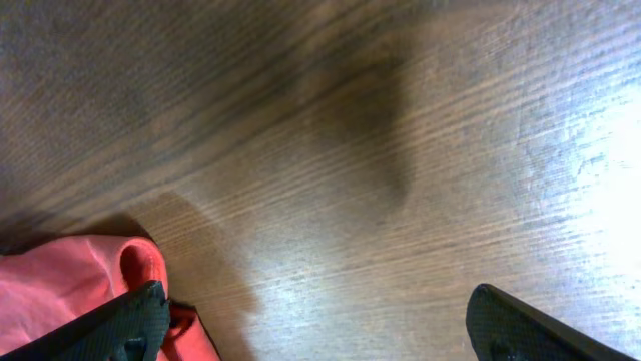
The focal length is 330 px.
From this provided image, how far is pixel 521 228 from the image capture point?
120 mm

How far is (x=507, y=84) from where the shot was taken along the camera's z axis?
0.324 ft

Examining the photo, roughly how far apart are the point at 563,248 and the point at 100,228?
23.6cm

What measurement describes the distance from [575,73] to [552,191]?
39 millimetres

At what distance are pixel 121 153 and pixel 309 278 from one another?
11.2cm

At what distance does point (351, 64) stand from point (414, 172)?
0.149 feet

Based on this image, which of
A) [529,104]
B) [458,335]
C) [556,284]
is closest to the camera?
[529,104]

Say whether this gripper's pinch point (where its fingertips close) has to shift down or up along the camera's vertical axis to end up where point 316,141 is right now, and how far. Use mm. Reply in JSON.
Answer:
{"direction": "up", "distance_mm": 49}

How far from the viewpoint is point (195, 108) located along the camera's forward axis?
135 mm

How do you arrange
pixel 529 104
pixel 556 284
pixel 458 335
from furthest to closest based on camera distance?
pixel 458 335 > pixel 556 284 > pixel 529 104

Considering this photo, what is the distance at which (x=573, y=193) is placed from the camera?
0.356ft

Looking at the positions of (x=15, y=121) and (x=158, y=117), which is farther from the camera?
(x=15, y=121)

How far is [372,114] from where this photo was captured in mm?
115

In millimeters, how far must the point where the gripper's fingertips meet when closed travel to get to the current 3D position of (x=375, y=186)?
52

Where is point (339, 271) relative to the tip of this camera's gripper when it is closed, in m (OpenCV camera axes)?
(0.010, 0.009, 0.062)

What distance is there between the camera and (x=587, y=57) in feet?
0.295

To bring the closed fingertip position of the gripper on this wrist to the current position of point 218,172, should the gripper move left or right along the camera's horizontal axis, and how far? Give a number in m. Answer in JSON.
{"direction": "left", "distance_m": 0.045}

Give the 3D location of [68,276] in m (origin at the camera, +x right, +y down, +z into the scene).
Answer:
(-0.149, 0.058, 0.192)

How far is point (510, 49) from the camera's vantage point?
0.094m

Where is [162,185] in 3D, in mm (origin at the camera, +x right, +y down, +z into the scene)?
(-77, 3, 162)

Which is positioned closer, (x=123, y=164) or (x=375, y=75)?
(x=375, y=75)

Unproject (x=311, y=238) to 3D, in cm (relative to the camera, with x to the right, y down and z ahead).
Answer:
(-0.3, 2.7, 15.1)

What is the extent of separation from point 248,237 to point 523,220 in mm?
119

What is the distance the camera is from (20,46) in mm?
145

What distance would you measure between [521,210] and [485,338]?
2.06 inches

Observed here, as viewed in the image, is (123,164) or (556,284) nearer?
(556,284)

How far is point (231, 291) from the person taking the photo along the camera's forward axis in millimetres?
189
